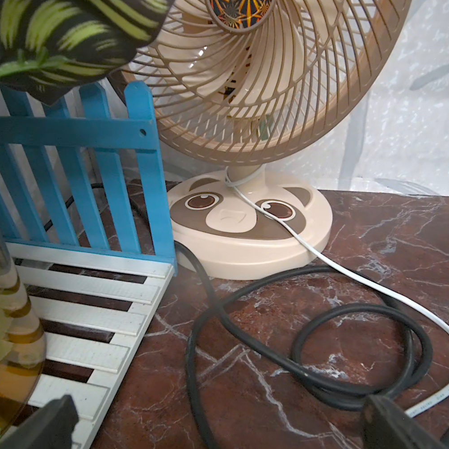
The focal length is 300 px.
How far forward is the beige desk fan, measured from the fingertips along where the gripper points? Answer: 21.7 cm
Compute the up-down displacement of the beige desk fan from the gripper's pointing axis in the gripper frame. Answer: 10.6 cm up
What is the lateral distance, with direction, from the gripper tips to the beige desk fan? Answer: 4.1 cm right
